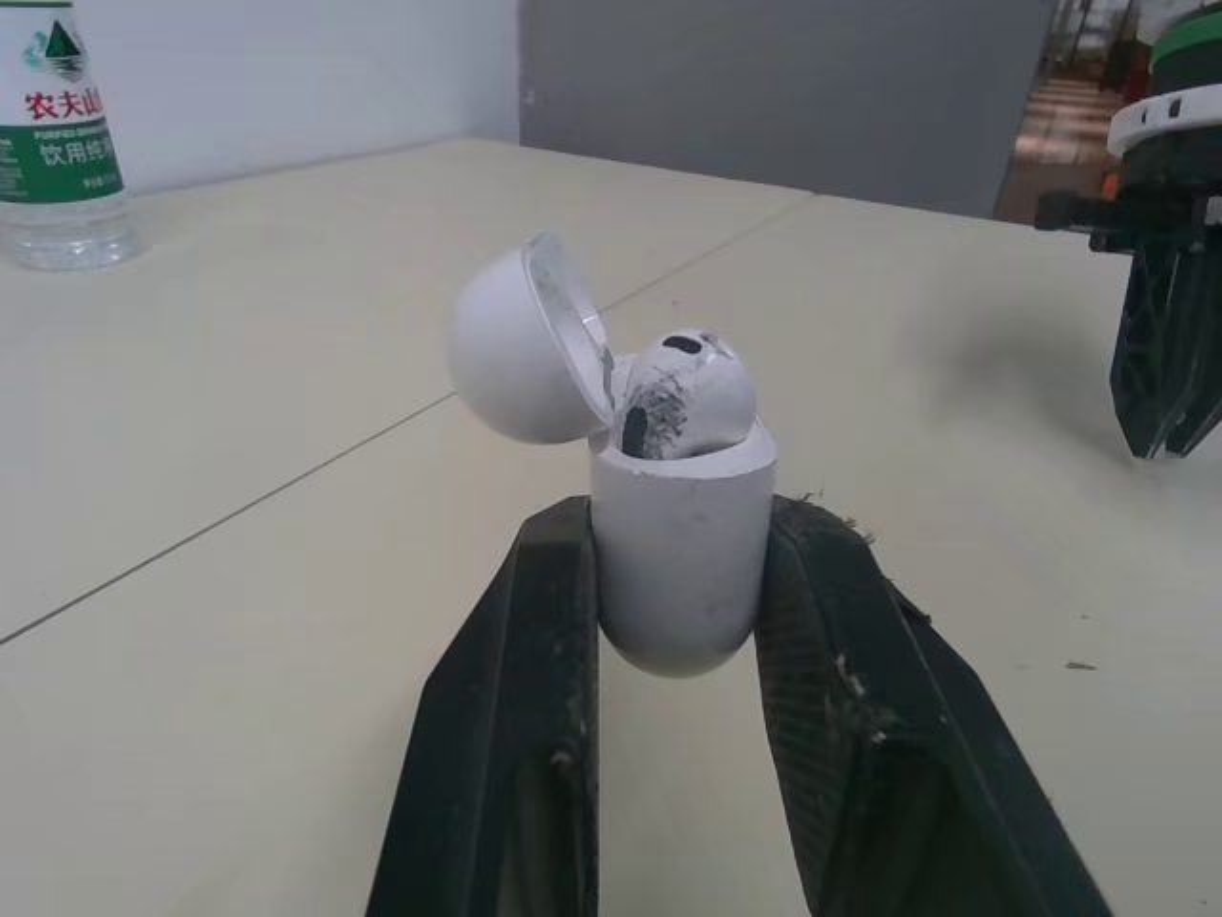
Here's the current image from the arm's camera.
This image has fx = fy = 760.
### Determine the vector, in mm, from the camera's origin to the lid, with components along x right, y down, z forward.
-8, -9, 72

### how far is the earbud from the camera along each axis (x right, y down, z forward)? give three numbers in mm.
7, -6, 74

